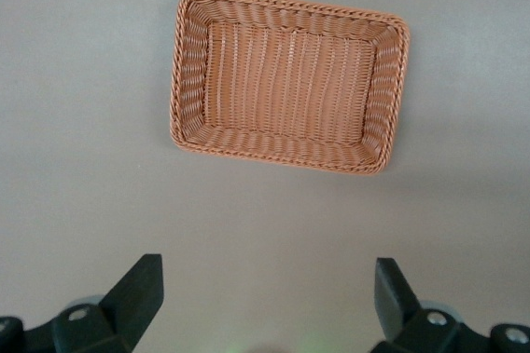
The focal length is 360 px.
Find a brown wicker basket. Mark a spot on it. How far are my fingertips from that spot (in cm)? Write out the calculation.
Where the fingertips would meet: at (269, 277), depth ~ 16.4 cm
Brown wicker basket: at (187, 80), depth ~ 55.9 cm
Ahead = object depth - fingertip depth = 55.9 - 16.4 = 39.5 cm
Right of the fingertips ~ -15.2 cm
Down from the fingertips ~ -15.6 cm
Straight-line distance = sqrt(ahead**2 + right**2 + down**2) = sqrt(39.5**2 + (-15.2)**2 + (-15.6)**2) = 45.1 cm
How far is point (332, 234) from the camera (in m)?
0.650
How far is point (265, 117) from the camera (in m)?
0.609
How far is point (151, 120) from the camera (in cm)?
61.4
